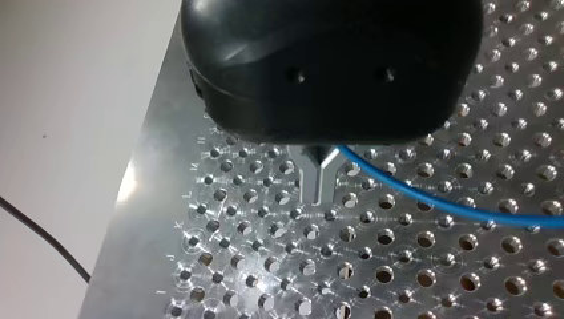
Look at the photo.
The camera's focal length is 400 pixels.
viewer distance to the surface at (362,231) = 8.8 inches
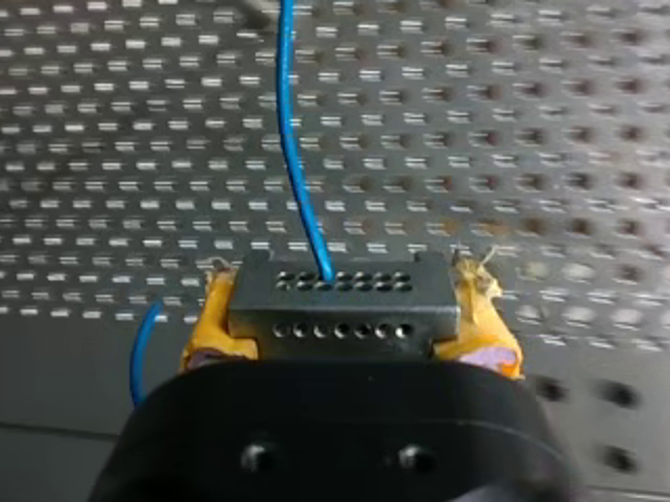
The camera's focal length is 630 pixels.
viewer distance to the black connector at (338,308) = 4.6 inches
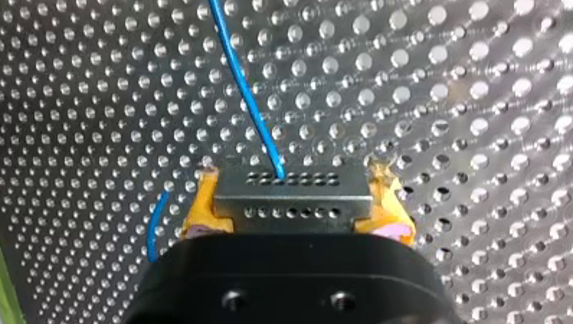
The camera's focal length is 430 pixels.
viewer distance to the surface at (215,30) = 11.1 inches
